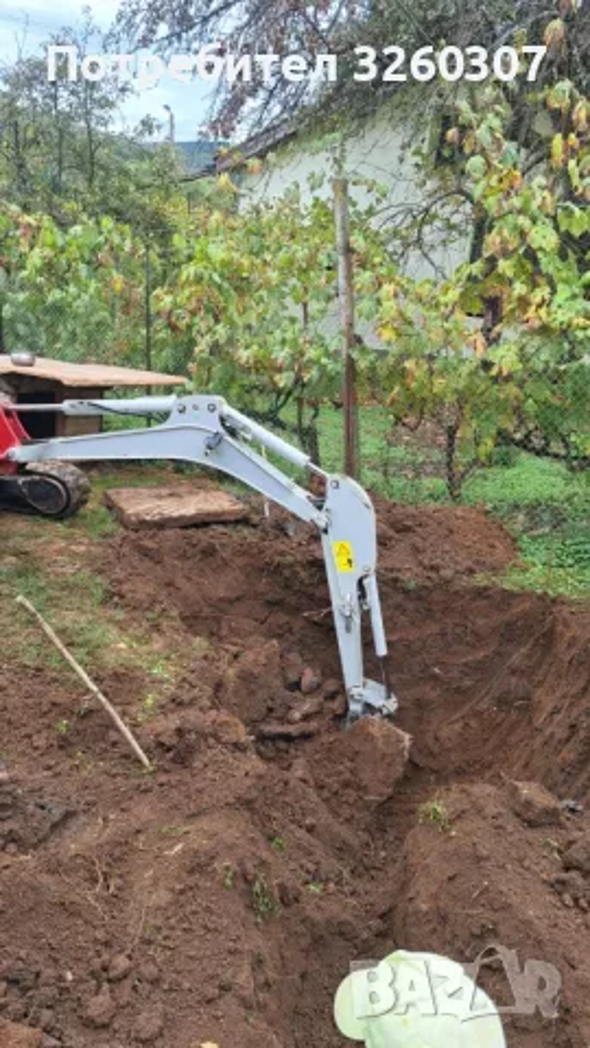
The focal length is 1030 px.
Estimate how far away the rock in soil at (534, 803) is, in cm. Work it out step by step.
Edge pixels: (510, 804), (560, 804)
Physical size: about 19.1 cm
Size in the image = 560 - 510 = 50 px
Depth = focal length * physical size / size in the image = 1030 * 19.1 / 50 = 393.5 cm
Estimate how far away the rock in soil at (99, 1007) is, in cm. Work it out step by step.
Edge pixels: (104, 985), (104, 1028)
Physical size: about 11.8 cm
Size in the image = 1028 - 985 = 43 px
Depth = focal length * physical size / size in the image = 1030 * 11.8 / 43 = 282.7 cm
